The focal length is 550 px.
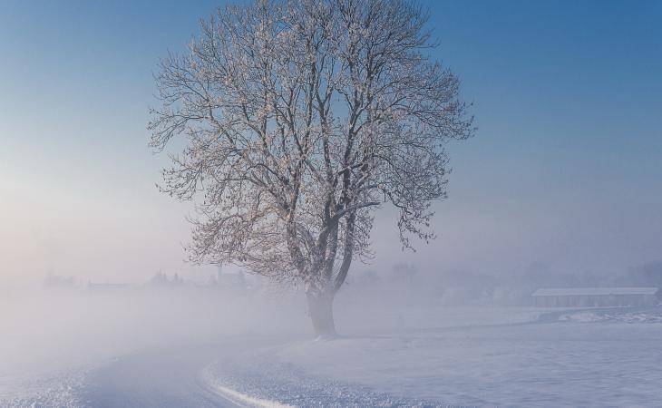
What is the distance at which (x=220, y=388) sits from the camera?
47.0ft

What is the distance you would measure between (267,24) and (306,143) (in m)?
4.85

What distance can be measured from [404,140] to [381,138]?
1046 millimetres

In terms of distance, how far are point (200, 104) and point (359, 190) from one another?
7.03m

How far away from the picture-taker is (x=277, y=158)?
802 inches

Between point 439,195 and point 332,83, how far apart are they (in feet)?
18.9

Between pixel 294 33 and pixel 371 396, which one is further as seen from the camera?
pixel 294 33

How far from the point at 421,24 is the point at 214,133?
917cm

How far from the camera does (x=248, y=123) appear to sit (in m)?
20.6

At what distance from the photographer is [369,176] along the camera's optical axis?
66.0 ft

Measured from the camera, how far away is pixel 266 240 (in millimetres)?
20734

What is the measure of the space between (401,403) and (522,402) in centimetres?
221

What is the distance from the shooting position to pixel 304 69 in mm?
20938

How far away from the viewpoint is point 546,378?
40.4 feet

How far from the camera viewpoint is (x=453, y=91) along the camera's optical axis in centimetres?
2164

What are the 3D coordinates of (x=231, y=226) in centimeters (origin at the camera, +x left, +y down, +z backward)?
(369, 83, -2053)

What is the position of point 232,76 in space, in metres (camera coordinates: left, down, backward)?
(3.64, -4.72, -20.47)

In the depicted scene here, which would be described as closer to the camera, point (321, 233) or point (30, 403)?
point (30, 403)

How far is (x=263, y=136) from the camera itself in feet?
66.7

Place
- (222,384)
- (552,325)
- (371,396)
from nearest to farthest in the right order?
(371,396), (222,384), (552,325)

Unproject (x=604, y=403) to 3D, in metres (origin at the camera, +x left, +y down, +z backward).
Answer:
(-4.85, 3.53, -9.80)

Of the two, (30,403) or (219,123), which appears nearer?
(30,403)

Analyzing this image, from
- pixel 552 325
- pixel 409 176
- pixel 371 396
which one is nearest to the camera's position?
pixel 371 396
